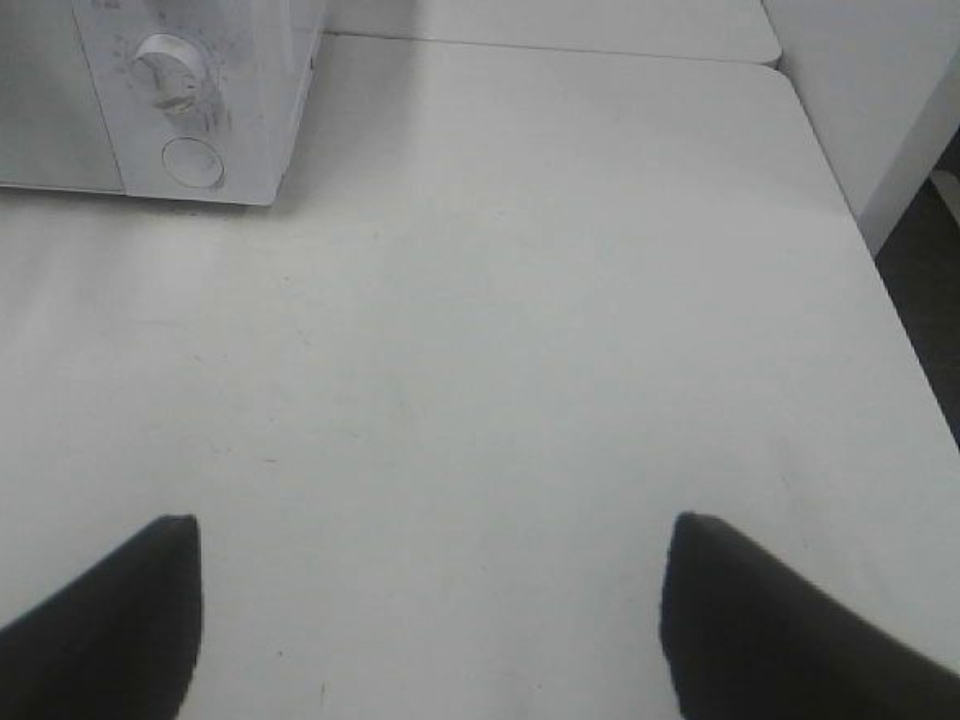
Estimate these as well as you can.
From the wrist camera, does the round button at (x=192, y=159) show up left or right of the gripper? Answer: Left.
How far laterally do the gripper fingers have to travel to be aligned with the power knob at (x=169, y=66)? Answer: Left 13.1 centimeters.
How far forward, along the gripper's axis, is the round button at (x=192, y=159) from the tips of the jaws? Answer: 40.1 centimeters.
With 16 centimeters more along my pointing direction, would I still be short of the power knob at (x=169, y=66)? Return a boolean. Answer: True
